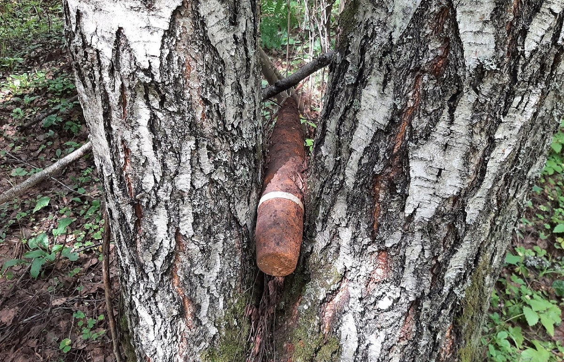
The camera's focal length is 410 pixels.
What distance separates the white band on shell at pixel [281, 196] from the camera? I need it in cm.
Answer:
75.2
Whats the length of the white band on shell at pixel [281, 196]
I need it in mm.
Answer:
76
